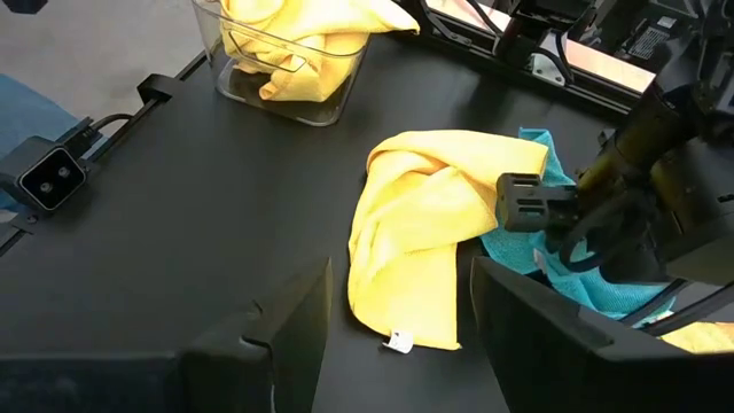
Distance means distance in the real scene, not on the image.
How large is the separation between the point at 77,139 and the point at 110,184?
1.78 inches

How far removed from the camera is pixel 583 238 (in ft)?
0.952

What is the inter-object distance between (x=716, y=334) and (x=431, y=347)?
292mm

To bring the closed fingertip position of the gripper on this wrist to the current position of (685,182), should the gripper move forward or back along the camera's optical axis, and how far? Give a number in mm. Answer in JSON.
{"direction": "forward", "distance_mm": 87}

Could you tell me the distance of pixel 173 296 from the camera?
0.975 feet

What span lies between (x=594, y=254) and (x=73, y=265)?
414mm

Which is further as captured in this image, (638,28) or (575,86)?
(638,28)

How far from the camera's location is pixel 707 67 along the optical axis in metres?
0.191

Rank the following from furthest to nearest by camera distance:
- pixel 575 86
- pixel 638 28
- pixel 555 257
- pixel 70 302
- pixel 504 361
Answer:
1. pixel 638 28
2. pixel 575 86
3. pixel 555 257
4. pixel 70 302
5. pixel 504 361

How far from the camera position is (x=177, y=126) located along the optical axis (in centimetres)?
38.5

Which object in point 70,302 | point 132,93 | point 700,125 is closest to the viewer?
point 700,125

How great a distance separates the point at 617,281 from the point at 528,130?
0.781ft

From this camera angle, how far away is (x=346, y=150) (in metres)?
0.415

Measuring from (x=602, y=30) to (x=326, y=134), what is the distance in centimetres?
202.7

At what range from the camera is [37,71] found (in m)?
1.339

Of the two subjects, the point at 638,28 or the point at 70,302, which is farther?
the point at 638,28

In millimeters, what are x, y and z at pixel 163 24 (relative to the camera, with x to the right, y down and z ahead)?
(-907, -815, 1616)

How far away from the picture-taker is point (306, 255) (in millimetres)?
339

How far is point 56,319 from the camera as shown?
27.2 centimetres

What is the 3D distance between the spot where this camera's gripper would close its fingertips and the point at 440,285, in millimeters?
245

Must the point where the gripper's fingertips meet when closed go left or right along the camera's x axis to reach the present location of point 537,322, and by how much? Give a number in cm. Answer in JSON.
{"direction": "right", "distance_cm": 2.2}

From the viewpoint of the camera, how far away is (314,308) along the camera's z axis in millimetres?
80

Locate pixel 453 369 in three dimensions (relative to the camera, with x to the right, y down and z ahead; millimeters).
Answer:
(71, 136, 313)

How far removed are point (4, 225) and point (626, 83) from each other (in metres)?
0.807

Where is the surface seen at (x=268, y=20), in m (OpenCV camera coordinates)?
(-0.105, -0.199, 0.387)

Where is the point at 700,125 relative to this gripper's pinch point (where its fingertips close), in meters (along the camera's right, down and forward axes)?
(0.170, -0.064, 0.091)

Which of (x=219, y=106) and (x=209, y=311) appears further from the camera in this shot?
(x=219, y=106)
